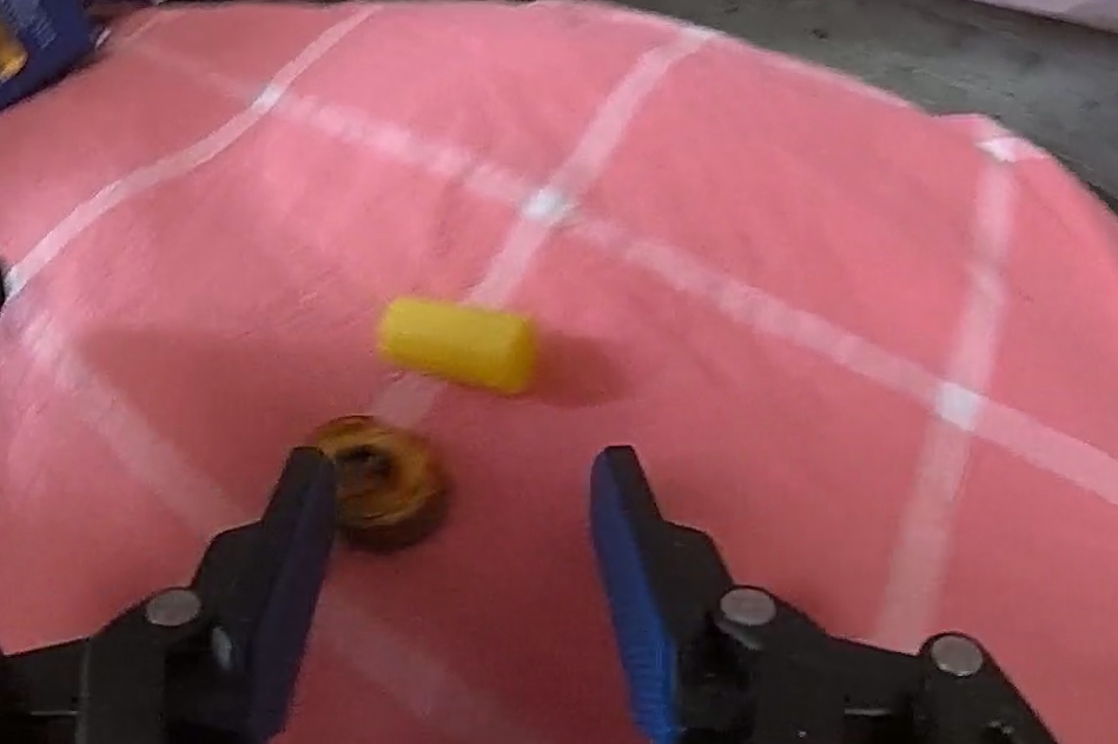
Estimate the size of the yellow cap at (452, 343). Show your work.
True size ≈ 3.2 cm
Endpoints: (378, 331), (535, 357)
Size in the image = √((535 − 378)² + (357 − 331)²) = 159 px
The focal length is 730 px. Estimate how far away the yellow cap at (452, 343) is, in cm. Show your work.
Distance from the camera = focal length × true size / size in the image = 730 × 3.2 / 159 = 14.7 cm
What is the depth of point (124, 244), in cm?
17.7
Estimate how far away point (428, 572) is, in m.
0.117
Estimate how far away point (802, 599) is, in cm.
10.3
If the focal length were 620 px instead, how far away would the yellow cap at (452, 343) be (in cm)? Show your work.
Distance from the camera = focal length × true size / size in the image = 620 × 3.2 / 159 = 12.5 cm
